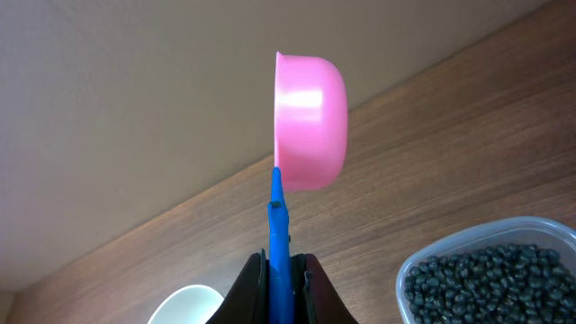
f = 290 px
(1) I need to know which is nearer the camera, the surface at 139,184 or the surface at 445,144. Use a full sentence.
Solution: Of the surface at 139,184 and the surface at 445,144, the lower depth value goes to the surface at 445,144.
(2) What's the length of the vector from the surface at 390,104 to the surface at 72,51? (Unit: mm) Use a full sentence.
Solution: As the crow flies, the surface at 390,104 to the surface at 72,51 is 475 mm.
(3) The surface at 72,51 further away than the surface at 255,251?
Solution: No.
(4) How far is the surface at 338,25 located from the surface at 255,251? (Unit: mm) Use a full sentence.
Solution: The surface at 338,25 and the surface at 255,251 sit about 371 mm from each other.
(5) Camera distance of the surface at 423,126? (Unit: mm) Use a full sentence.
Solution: The photo places the surface at 423,126 at a depth of 440 mm.
